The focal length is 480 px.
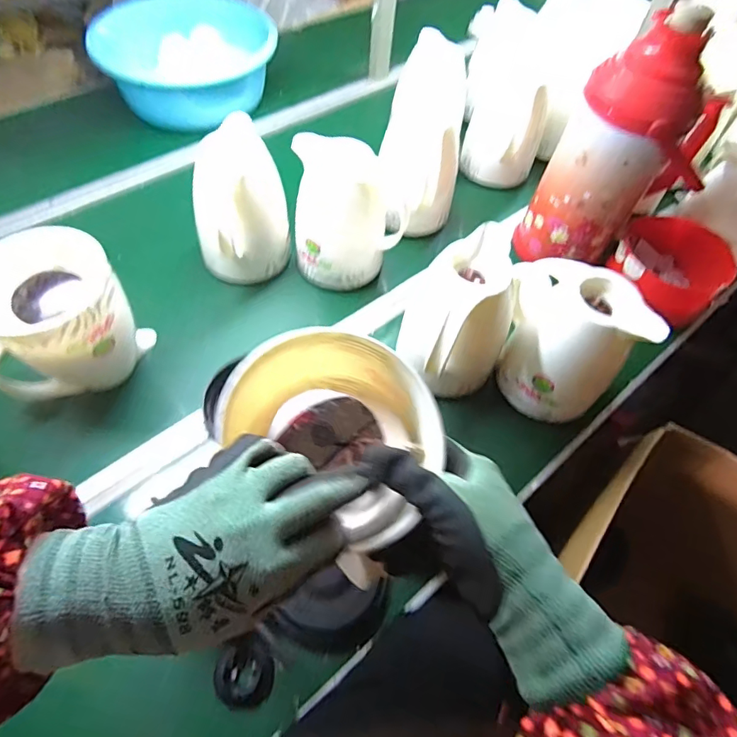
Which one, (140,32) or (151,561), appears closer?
(151,561)

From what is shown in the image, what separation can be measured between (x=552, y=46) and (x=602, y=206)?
49.1 centimetres

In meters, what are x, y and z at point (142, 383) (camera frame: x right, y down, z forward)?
(-0.320, 0.021, 0.673)

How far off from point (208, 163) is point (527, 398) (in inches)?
21.48

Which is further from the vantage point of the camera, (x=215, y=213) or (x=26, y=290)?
(x=215, y=213)

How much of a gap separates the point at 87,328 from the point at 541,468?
59.0 centimetres

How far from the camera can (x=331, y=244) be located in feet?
2.290

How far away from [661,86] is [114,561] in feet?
2.508

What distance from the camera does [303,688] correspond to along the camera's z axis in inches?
19.47

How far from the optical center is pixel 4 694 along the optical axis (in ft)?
0.740

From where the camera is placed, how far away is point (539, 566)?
0.860ft

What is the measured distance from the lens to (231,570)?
9.00 inches

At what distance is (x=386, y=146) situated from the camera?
2.677 feet

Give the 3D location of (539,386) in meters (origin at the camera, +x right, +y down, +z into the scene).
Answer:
(0.225, 0.023, 0.630)

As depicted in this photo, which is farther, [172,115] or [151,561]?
[172,115]

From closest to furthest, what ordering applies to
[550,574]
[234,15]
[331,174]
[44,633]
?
[44,633] < [550,574] < [331,174] < [234,15]

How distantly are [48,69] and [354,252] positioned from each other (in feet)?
3.376

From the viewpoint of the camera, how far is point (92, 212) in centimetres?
79.9

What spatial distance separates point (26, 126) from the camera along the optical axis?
0.875 metres

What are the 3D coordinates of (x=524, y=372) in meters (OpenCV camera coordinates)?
(0.208, 0.005, 0.639)

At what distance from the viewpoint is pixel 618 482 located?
699 millimetres

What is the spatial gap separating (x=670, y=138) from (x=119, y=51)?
984mm

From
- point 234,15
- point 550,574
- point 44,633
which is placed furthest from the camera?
point 234,15
